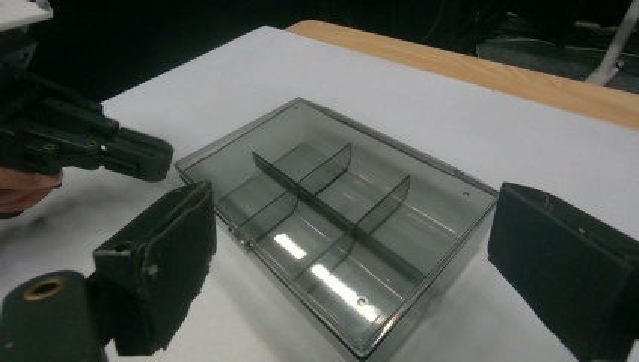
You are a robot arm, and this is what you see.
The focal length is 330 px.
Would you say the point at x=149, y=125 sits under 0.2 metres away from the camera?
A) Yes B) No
B
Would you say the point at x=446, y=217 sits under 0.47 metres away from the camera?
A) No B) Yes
B
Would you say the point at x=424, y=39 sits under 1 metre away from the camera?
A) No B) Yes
A
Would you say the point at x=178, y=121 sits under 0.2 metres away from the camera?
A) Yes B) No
B
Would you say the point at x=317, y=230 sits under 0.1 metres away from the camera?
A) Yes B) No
B
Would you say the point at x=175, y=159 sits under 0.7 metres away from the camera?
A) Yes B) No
A
